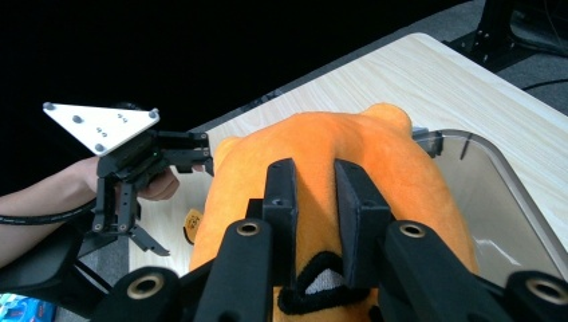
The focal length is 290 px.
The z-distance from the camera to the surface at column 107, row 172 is 0.292 meters.
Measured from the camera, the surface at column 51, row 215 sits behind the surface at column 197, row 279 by 0.310 meters.
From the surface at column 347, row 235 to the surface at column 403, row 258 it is 0.022 meters.
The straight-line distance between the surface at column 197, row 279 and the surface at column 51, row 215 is 0.422 meters.
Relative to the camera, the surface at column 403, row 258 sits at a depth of 0.062 meters.
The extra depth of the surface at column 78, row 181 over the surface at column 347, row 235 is 0.283 meters.
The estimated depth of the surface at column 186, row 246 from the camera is 0.397 meters.
